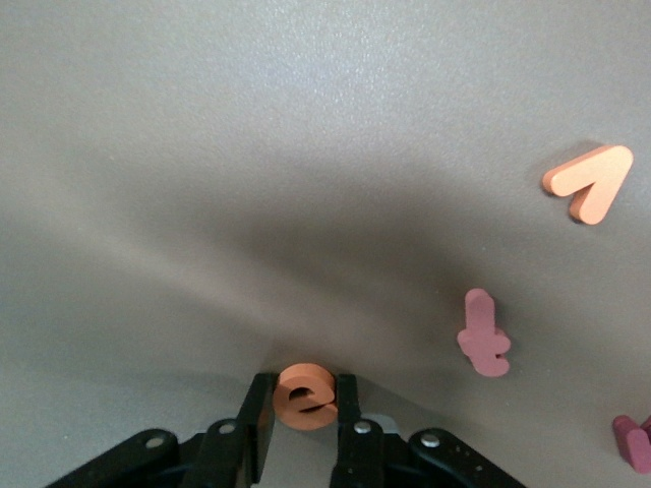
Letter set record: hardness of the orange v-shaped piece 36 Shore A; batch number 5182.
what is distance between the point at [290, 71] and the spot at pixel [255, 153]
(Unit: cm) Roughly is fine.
Roughly 3 cm.
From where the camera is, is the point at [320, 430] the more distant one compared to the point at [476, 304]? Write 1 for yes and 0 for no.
1
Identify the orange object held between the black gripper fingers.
It is a foam-like letter shaped like a lowercase e.
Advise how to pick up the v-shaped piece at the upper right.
Close the fingers gently across one of its arms, as it is a thin piece lying flat on the surface.
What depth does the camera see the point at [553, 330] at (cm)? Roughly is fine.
Roughly 15 cm.
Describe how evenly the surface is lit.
The lighting is uneven, with a broad soft shadow across the middle and brighter areas around it.
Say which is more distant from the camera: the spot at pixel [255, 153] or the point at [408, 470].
The spot at pixel [255, 153].
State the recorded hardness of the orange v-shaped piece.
36 Shore A
